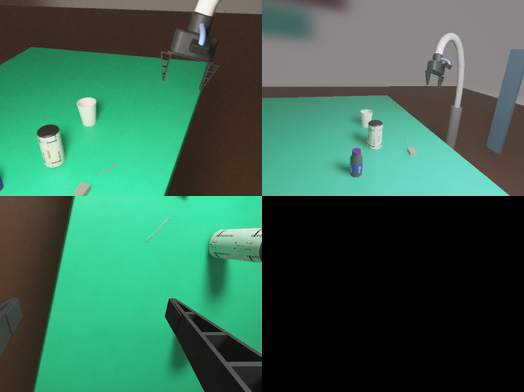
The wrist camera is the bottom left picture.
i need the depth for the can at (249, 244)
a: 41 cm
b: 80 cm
a
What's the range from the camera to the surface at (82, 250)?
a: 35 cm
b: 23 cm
a
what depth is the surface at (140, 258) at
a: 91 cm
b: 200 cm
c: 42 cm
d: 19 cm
c
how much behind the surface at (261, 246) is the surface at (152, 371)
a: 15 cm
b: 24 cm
a
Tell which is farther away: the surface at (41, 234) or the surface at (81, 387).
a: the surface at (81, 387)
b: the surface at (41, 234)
b
